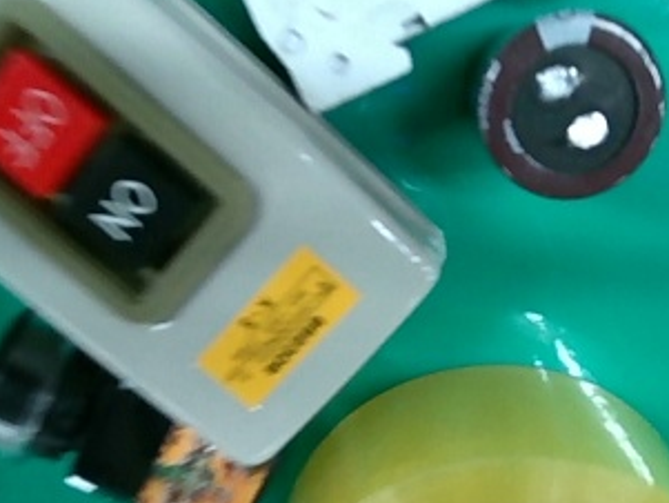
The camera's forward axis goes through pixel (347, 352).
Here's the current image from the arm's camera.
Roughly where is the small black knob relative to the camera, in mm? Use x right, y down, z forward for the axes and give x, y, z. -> 37, -41, 141
